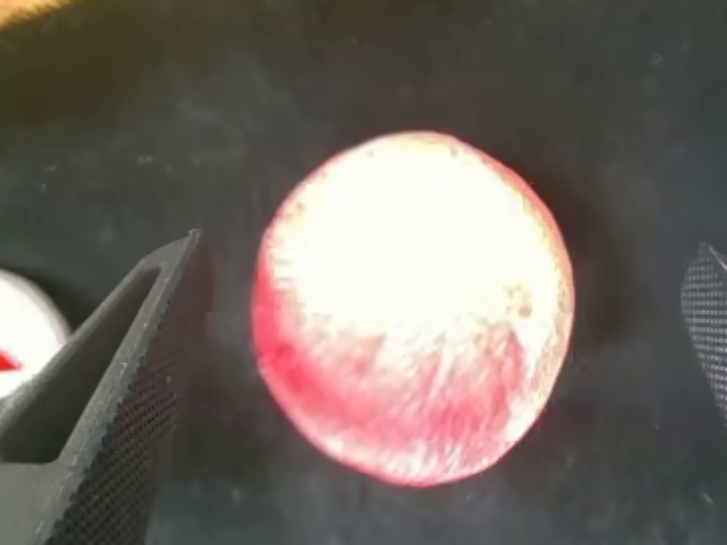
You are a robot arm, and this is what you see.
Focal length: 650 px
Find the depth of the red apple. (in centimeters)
approximately 11.6 centimetres

